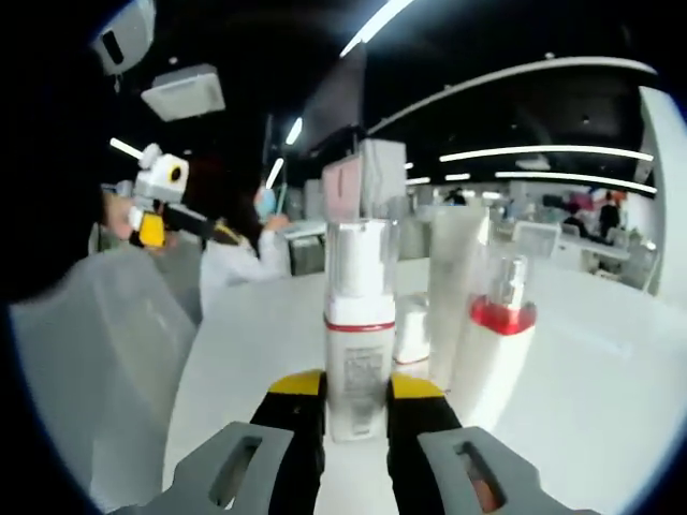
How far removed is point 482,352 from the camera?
4.57 inches

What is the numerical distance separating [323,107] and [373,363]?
930 mm

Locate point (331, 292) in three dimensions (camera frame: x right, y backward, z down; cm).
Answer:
(-1.0, -8.5, 0.9)

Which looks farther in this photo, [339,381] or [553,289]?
[553,289]

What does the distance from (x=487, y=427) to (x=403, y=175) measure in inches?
195.33

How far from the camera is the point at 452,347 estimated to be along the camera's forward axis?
0.157 metres

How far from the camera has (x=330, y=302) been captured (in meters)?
0.085

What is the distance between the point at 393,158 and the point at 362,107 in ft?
14.497

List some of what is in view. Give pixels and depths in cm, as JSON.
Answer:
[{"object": "red-collared bottle", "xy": [494, 348], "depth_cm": 10.8}, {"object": "tall white tube", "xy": [456, 291], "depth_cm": 15.0}, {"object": "pump bottle", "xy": [359, 328], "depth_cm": 8.3}, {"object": "small bottle", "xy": [412, 333], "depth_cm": 14.3}]

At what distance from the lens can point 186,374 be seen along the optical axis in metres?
0.210

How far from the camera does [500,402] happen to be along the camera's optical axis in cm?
11.7

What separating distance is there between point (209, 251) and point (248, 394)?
2.125ft

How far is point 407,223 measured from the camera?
376.2 cm

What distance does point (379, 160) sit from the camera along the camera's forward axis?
429.3 centimetres

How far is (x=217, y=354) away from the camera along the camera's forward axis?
266mm

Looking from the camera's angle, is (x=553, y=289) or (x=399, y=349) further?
(x=553, y=289)

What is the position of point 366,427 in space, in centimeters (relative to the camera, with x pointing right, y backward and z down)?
(0.4, -9.7, 8.2)

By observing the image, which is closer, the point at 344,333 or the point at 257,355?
the point at 344,333
